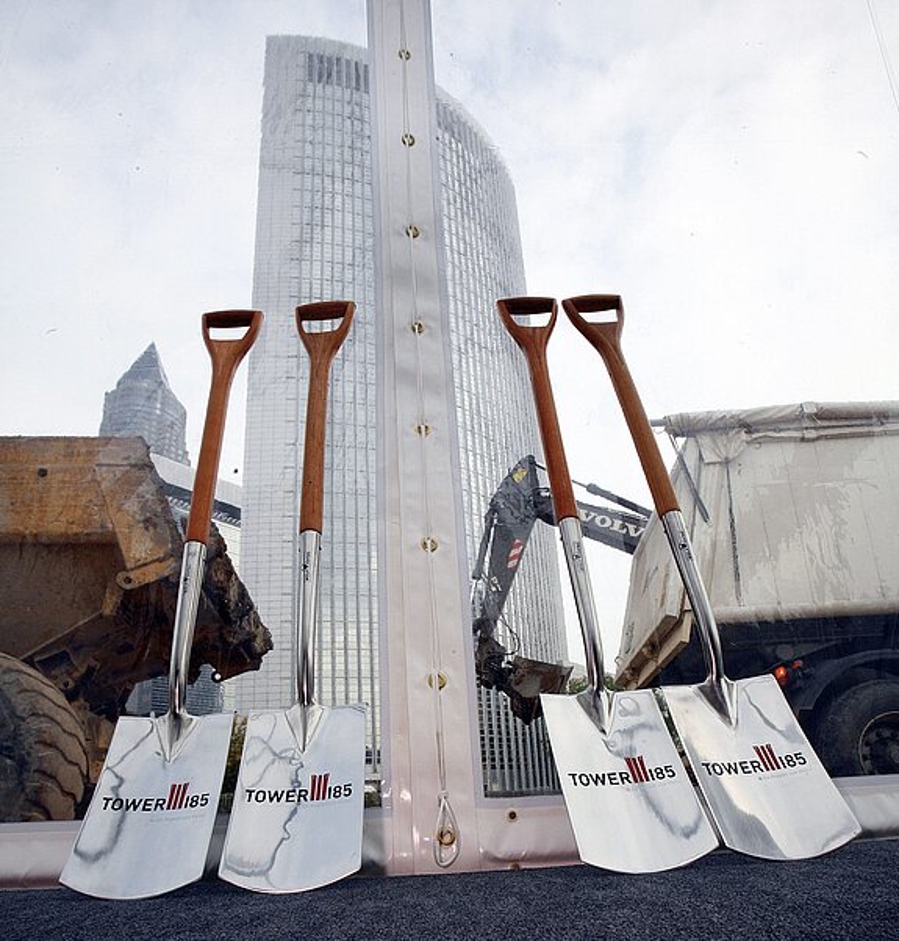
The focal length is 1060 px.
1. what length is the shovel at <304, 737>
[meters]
0.89
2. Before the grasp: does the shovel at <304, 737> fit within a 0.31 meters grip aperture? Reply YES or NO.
YES
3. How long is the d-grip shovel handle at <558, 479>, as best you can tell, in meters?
0.78
